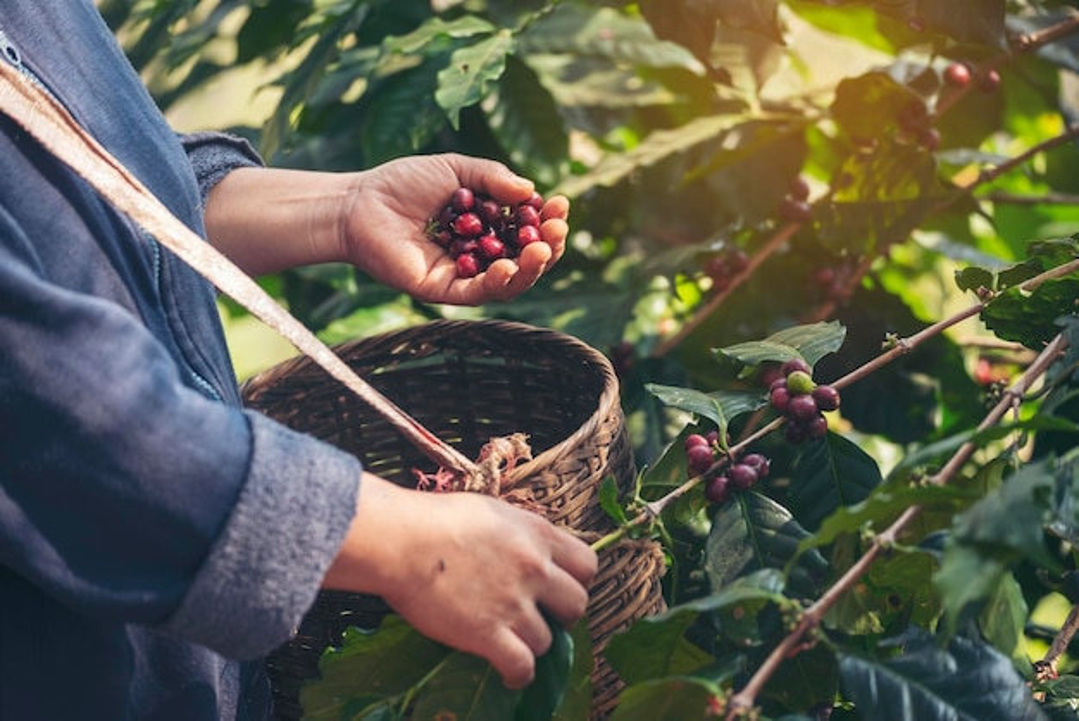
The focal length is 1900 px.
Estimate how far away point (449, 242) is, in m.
1.46
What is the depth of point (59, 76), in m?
1.25
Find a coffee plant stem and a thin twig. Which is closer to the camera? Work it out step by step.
Coffee plant stem: at (857, 376), depth ≈ 134.0 cm
Thin twig: at (883, 539), depth ≈ 116.0 cm
Comparison: 116.0 < 134.0
Answer: thin twig
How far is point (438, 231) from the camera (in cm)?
146.6
